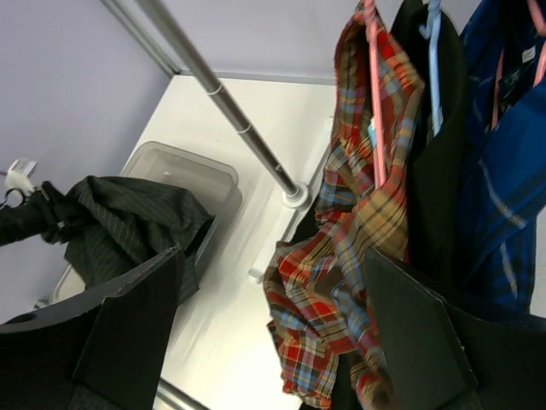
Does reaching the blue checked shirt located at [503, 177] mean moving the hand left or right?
right
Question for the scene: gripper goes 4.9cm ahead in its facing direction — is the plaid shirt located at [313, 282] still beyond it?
yes
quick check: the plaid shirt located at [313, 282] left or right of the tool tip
right
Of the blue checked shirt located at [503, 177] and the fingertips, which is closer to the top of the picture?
the blue checked shirt located at [503, 177]
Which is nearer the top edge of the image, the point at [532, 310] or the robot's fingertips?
the robot's fingertips
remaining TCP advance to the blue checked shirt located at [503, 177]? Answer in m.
0.041m
